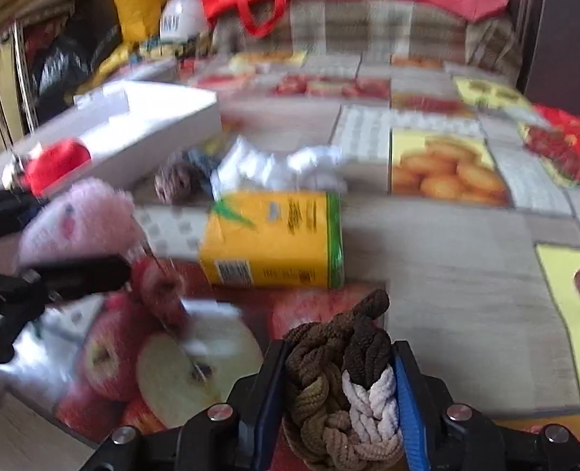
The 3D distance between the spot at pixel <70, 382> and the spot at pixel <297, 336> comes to 12.9 cm.
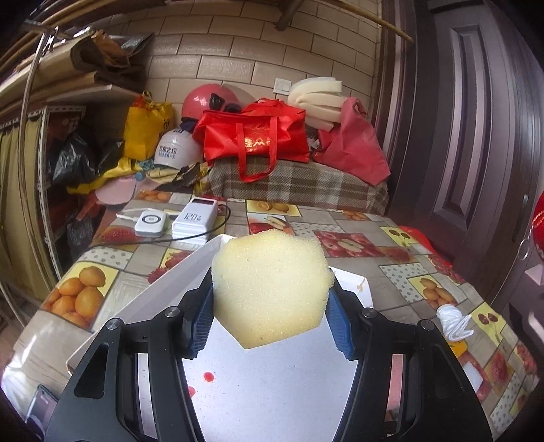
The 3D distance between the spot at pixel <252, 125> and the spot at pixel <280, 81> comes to 43.6 cm.
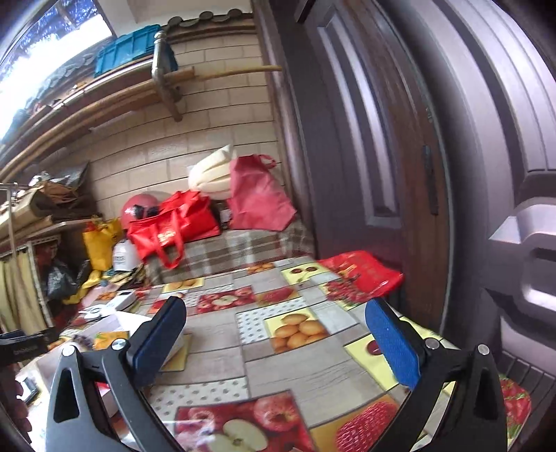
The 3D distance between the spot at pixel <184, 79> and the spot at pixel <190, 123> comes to 39.6 cm.
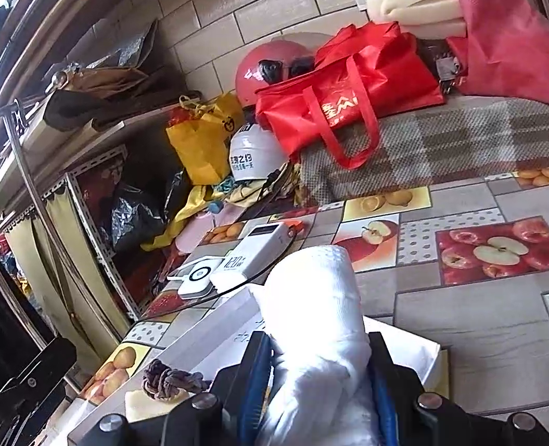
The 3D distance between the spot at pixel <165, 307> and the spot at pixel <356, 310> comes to 44.6 cm.
